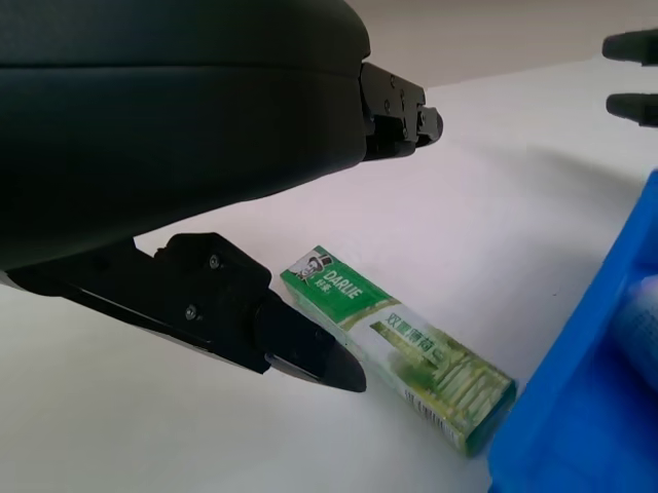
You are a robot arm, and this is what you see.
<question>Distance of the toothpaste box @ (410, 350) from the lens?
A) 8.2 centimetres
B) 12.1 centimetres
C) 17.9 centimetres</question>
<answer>C) 17.9 centimetres</answer>
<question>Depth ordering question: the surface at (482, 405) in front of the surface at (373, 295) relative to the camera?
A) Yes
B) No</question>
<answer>A) Yes</answer>
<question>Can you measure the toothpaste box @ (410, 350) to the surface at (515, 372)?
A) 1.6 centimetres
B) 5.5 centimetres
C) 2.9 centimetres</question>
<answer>B) 5.5 centimetres</answer>
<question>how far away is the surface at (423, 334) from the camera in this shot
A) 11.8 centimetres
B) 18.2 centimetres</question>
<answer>B) 18.2 centimetres</answer>
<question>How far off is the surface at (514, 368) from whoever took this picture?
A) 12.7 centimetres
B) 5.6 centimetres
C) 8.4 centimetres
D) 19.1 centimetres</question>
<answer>D) 19.1 centimetres</answer>
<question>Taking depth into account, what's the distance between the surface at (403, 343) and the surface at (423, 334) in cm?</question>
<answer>1.0 centimetres.</answer>
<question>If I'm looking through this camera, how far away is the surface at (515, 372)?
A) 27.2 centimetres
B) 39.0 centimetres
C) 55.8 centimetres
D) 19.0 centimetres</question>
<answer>D) 19.0 centimetres</answer>
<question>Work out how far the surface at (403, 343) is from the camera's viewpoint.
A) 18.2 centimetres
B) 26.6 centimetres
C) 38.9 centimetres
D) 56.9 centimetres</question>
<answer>A) 18.2 centimetres</answer>
